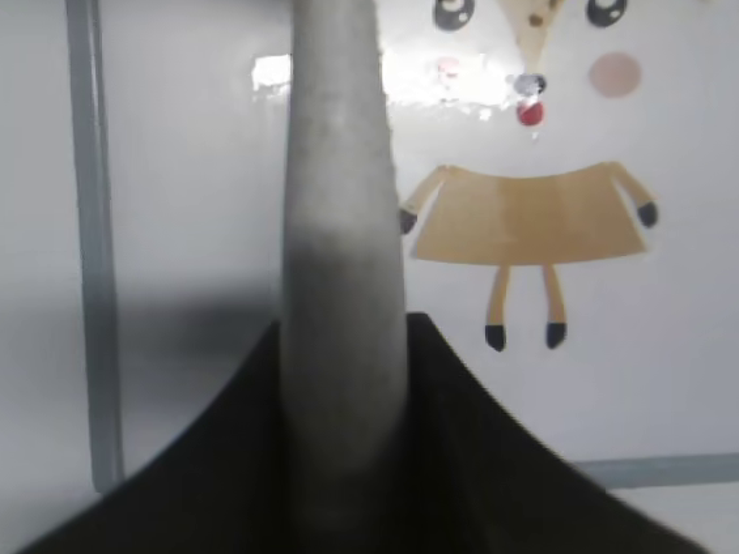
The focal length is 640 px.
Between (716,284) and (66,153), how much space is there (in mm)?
173

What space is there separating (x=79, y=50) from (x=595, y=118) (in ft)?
0.430

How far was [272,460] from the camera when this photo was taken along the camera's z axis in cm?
8.3

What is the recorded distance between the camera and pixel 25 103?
0.160 metres

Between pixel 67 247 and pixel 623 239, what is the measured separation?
145 millimetres

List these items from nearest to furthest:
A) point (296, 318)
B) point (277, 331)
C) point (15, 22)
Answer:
point (296, 318) → point (277, 331) → point (15, 22)

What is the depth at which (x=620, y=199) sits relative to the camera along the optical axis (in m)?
0.168

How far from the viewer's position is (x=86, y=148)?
0.528 ft

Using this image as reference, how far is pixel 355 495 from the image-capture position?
0.272 ft

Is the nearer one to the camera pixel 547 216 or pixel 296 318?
pixel 296 318

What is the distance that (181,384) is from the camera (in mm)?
171

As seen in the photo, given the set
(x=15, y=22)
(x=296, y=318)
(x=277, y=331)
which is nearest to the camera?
(x=296, y=318)

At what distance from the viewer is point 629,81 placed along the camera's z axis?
162 mm

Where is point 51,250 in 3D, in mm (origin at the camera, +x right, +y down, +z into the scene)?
(-83, -7, 167)

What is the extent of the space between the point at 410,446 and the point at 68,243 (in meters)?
0.119

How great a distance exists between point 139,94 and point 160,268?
0.145 feet

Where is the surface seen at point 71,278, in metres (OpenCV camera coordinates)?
(-0.078, 0.000, 0.169)

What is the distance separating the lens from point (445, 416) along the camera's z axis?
0.282 feet

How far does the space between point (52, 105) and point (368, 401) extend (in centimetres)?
12.7

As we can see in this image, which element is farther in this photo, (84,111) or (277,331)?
(84,111)

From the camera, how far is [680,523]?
0.630ft

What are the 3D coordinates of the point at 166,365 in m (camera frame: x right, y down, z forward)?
(-0.053, 0.023, 0.170)

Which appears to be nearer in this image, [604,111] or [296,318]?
[296,318]
